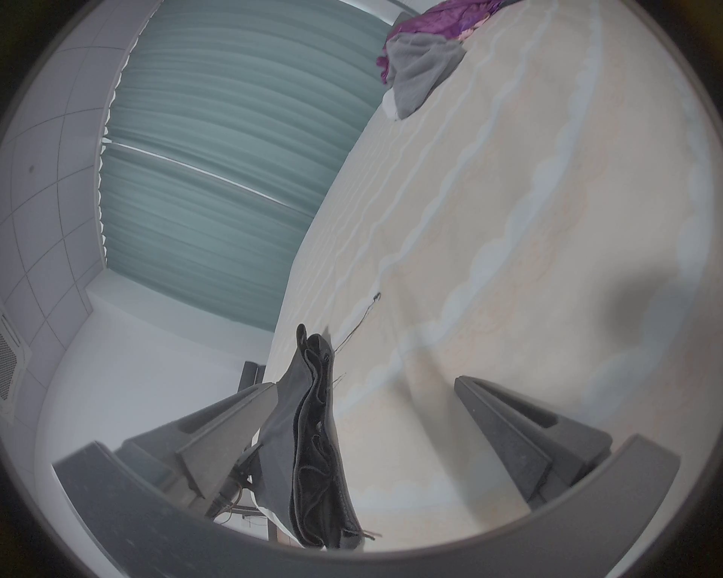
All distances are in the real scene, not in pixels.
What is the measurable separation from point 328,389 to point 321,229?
1.914 feet

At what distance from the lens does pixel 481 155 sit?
106 mm

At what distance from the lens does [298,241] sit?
169.4 centimetres

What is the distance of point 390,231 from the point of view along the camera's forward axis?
0.186 meters

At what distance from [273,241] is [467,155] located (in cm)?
180.5

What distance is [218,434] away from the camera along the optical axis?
0.046 metres

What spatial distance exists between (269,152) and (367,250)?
1556 mm

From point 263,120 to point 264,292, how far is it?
161.7 centimetres

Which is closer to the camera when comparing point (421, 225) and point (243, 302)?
point (421, 225)

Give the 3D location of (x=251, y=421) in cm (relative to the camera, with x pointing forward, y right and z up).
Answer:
(6.6, -4.7, -5.6)

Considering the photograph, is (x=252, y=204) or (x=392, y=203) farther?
(x=252, y=204)

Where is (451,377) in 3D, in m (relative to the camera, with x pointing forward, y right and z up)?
(0.083, 0.043, -0.042)

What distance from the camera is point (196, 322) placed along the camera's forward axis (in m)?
1.854

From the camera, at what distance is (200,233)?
4.845 ft

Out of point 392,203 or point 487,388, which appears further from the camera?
point 392,203

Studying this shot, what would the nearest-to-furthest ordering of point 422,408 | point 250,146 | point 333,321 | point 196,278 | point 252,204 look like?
point 422,408
point 333,321
point 250,146
point 252,204
point 196,278

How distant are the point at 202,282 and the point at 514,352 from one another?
2.482 meters

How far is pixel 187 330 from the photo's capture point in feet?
5.682

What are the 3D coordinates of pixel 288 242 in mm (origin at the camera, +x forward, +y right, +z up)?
(1686, -659, 428)

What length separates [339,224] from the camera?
0.412 metres

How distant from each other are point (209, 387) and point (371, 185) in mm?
2403

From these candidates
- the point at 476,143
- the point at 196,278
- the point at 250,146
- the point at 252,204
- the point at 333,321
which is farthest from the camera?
the point at 196,278

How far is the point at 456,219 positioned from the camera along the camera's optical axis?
11.3cm
